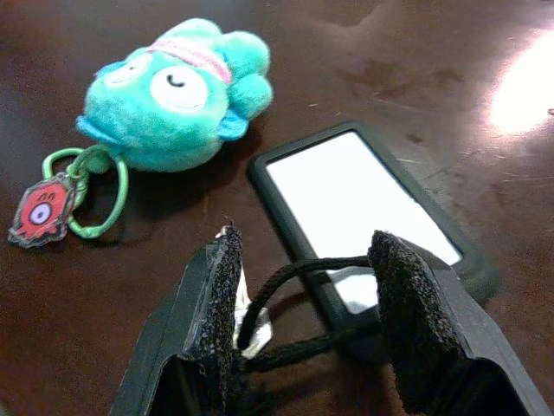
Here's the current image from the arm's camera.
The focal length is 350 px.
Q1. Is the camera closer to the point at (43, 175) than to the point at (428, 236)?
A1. Nope.

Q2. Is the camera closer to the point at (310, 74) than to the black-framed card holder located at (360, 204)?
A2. Nope.

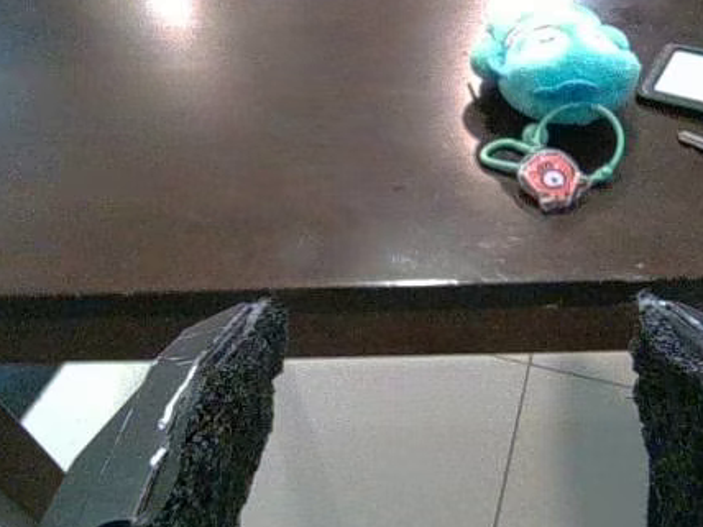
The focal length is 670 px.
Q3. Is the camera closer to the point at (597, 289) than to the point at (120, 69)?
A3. Yep.

